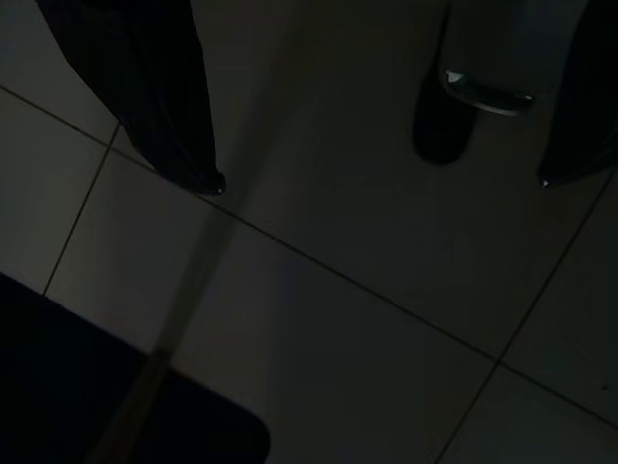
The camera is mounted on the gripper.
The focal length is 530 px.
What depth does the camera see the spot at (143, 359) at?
0.757 m

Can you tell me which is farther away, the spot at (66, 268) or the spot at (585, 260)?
The spot at (66, 268)

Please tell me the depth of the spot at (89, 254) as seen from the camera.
0.756 m

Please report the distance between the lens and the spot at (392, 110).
0.659 m

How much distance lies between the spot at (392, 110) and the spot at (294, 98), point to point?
0.124 m

